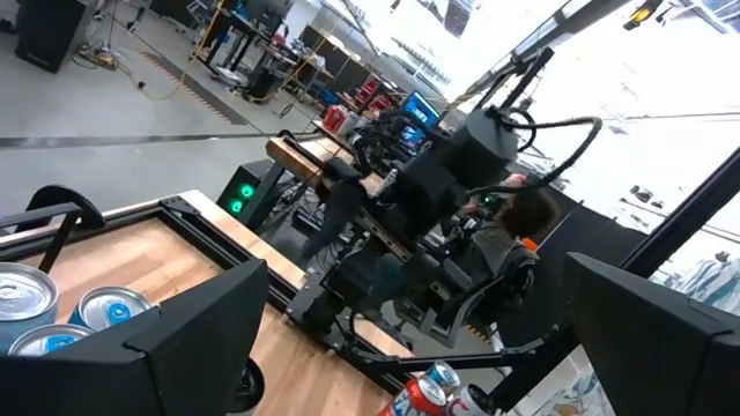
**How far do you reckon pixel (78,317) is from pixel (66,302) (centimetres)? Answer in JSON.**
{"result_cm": 26.0}

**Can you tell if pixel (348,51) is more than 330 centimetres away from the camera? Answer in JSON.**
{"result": true}

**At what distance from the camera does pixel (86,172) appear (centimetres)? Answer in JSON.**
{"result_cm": 209.8}

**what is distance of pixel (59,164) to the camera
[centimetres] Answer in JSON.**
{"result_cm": 201.5}

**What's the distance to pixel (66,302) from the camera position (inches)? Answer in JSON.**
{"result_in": 18.0}

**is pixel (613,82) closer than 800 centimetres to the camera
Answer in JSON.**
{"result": true}

